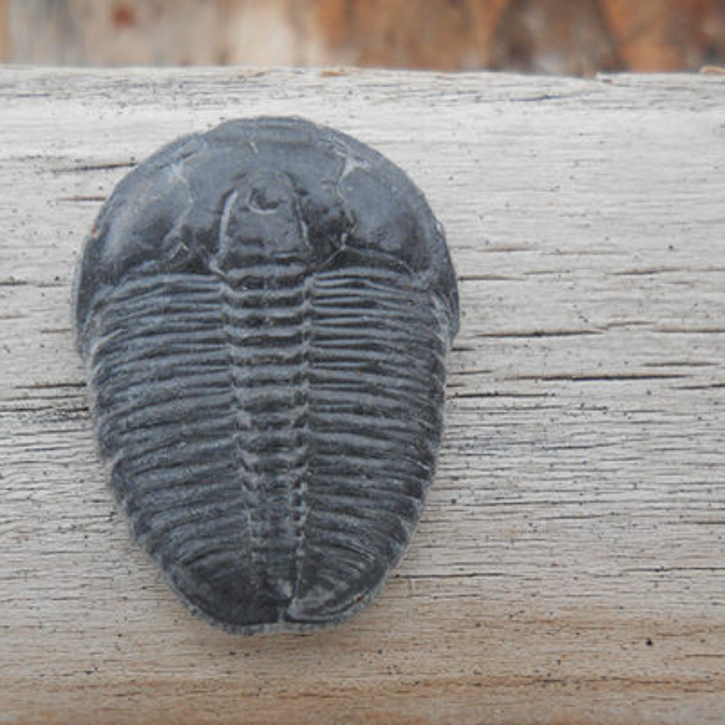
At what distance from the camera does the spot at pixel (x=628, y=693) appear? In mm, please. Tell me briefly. Approximately 80 mm.
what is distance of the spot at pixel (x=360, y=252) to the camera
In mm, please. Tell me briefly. Looks like 73 mm.
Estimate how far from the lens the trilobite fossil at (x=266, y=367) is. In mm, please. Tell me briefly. The camera is 72 mm from the trilobite fossil at (x=266, y=367).
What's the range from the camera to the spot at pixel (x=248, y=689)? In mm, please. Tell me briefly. Around 80 mm.
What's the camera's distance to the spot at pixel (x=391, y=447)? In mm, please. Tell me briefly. Around 74 mm.
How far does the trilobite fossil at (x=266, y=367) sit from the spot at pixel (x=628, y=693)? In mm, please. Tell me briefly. Best guess: 30 mm.
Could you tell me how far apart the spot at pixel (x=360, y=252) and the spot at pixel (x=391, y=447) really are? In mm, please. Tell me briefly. Looks like 11 mm.
